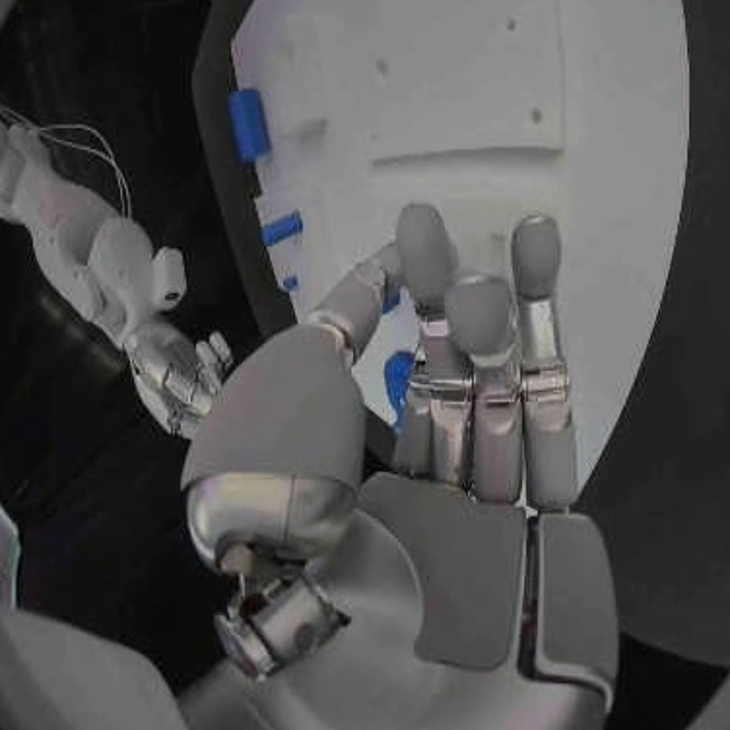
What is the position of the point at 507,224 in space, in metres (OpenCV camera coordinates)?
(0.063, -0.049, 0.098)

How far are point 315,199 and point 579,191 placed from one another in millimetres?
187

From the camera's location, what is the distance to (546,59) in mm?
53

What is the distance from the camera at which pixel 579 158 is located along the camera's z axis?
2.63 inches

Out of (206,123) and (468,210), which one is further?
(206,123)

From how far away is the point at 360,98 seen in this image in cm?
12.3

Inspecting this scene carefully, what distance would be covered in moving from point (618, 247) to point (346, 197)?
17.2 cm

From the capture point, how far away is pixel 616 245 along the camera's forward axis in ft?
0.230

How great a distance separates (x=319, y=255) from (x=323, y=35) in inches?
5.89

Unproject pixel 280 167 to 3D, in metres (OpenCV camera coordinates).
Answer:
(-0.091, -0.160, 0.234)

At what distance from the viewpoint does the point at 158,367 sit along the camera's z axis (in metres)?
0.225

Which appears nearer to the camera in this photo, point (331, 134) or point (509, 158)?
point (509, 158)

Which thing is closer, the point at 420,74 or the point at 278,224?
the point at 420,74

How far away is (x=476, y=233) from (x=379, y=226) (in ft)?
0.234

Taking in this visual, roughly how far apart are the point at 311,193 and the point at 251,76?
5.98 inches

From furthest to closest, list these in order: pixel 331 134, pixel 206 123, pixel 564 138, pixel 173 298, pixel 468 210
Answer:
pixel 206 123 > pixel 173 298 > pixel 331 134 > pixel 468 210 > pixel 564 138

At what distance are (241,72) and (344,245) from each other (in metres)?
0.226

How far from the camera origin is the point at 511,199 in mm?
92

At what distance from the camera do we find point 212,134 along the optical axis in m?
0.383

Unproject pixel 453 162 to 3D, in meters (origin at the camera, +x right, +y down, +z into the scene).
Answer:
(0.043, -0.080, 0.110)

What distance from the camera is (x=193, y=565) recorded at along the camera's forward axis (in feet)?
1.881

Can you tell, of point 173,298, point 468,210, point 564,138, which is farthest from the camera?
point 173,298

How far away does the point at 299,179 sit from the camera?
21.7cm
